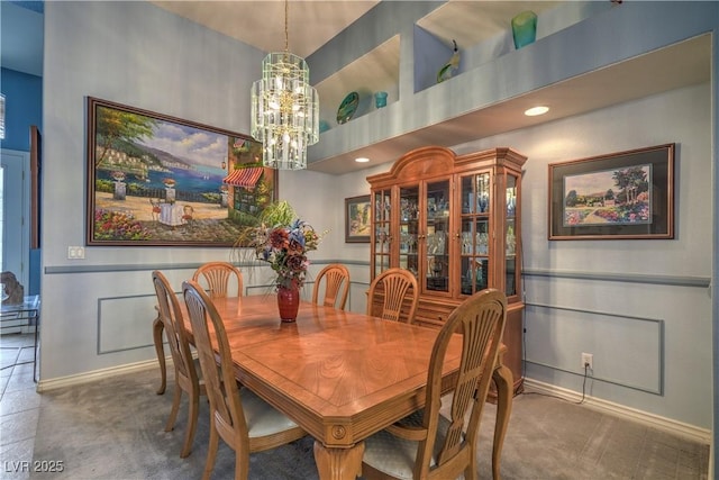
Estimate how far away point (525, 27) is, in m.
2.367
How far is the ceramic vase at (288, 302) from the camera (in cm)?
199.1
